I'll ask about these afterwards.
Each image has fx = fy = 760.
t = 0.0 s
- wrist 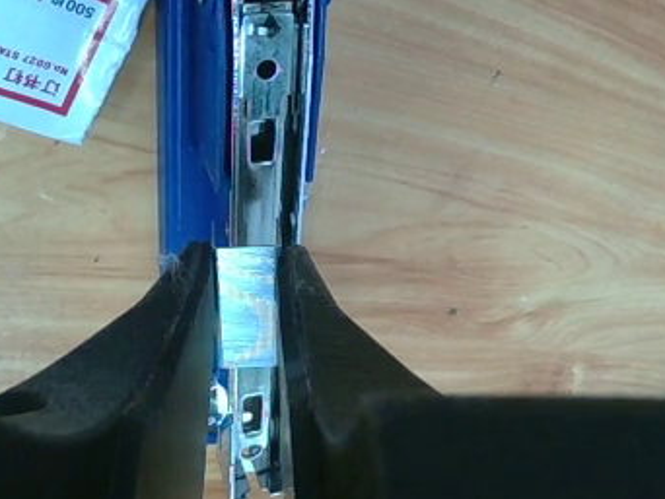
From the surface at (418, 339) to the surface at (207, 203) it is 10.4 cm.
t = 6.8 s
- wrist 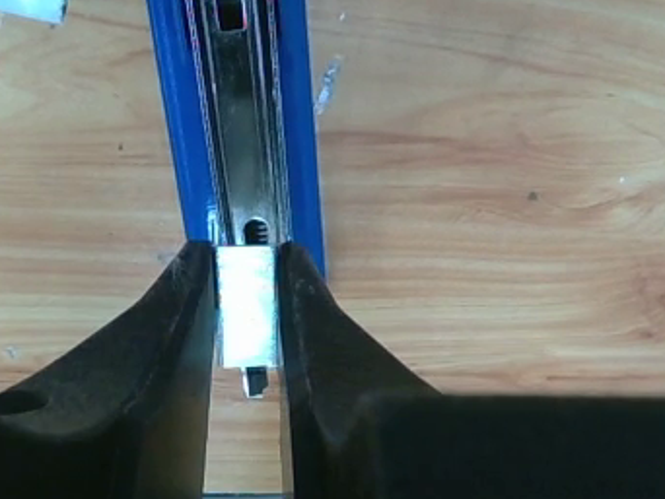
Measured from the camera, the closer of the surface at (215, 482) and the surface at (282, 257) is the surface at (282, 257).
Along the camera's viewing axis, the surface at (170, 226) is 20.2 cm out.
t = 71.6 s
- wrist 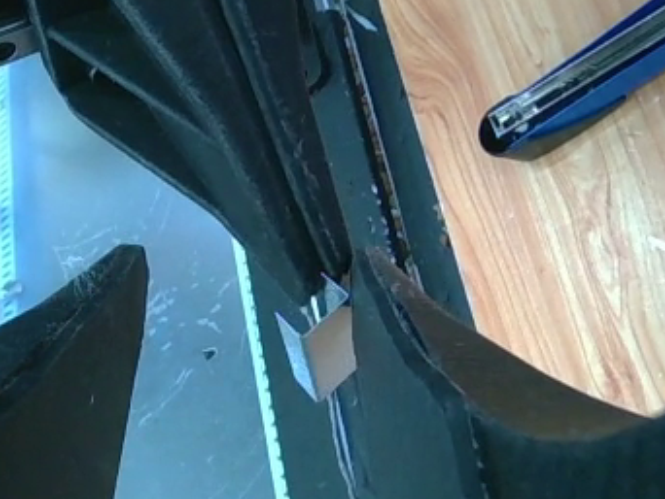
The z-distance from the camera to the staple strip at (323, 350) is 15.1 cm.
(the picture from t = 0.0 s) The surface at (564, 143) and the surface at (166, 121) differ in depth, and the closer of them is the surface at (166, 121).
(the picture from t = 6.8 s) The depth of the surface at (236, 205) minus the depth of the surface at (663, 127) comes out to -5.6 cm.
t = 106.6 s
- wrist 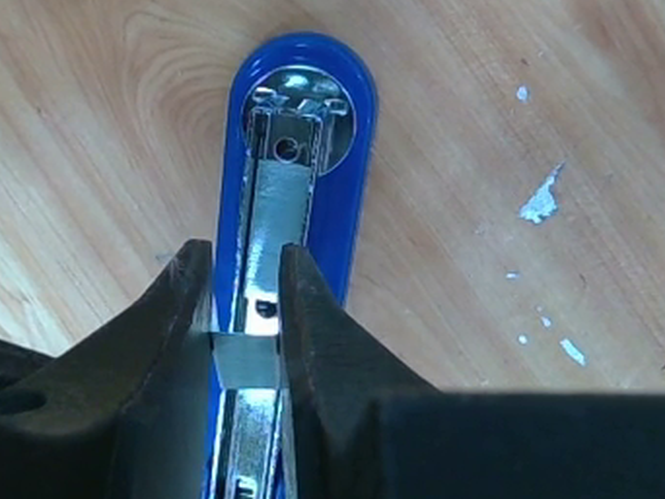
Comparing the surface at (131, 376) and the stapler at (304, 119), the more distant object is the stapler at (304, 119).
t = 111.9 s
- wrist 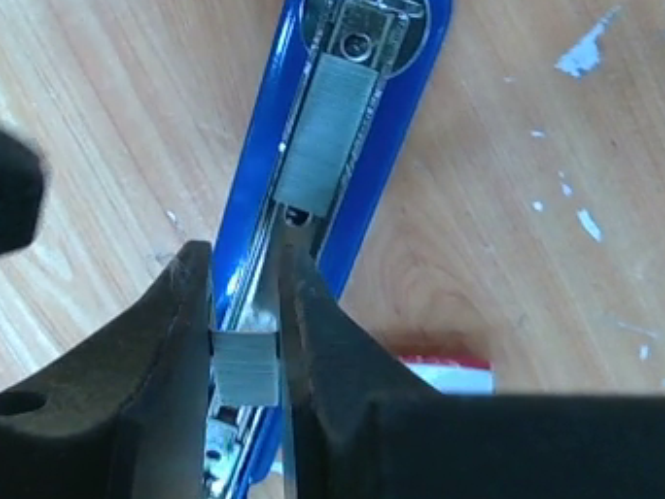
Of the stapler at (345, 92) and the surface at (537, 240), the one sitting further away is the surface at (537, 240).
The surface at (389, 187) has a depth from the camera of 18.9 cm.
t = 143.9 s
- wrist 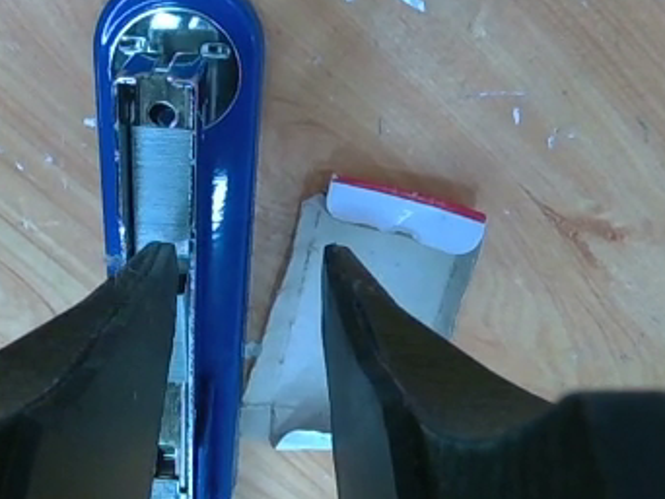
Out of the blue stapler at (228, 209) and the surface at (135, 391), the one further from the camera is the blue stapler at (228, 209).
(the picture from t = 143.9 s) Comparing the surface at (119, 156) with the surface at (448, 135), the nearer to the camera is the surface at (119, 156).
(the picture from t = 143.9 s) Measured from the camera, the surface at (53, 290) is 19.6 cm away.
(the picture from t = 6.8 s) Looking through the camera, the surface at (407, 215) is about 21.3 cm away.
